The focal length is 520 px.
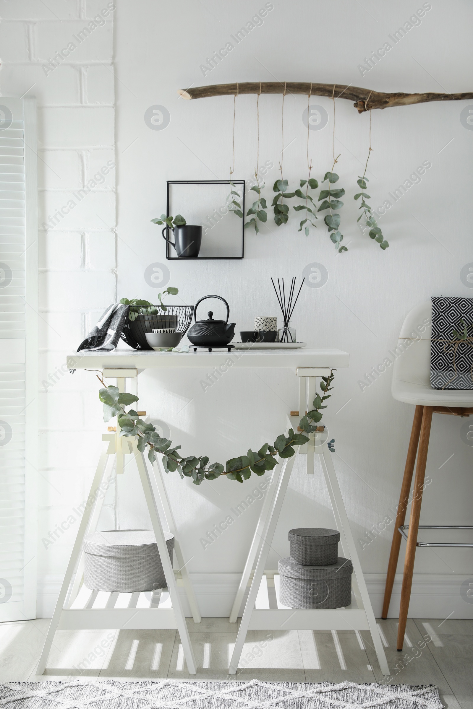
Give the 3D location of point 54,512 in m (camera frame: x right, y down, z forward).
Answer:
(-0.70, 0.61, 2.03)

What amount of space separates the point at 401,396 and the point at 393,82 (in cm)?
119

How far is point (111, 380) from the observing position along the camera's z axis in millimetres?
2074

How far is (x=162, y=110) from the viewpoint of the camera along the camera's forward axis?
1983mm

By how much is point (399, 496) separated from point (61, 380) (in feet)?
4.54

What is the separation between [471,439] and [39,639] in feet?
5.75

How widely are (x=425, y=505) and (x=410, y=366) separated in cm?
55

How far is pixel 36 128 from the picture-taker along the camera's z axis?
1.96 m

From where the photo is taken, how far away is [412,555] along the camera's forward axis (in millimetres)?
1744

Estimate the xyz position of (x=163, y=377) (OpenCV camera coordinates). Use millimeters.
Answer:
(-281, 89, 2035)

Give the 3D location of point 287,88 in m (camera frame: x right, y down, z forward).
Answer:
(0.19, -0.98, 1.94)

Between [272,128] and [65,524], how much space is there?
171cm

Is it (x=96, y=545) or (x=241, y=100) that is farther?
(x=241, y=100)

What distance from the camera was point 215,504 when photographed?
2.03 meters

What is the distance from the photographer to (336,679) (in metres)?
1.62

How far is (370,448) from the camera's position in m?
2.04

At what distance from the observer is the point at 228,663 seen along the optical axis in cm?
170

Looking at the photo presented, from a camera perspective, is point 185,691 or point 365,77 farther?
point 365,77

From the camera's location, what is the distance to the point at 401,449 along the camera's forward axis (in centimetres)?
204

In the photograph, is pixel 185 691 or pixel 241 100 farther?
pixel 241 100

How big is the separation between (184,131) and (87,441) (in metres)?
1.24
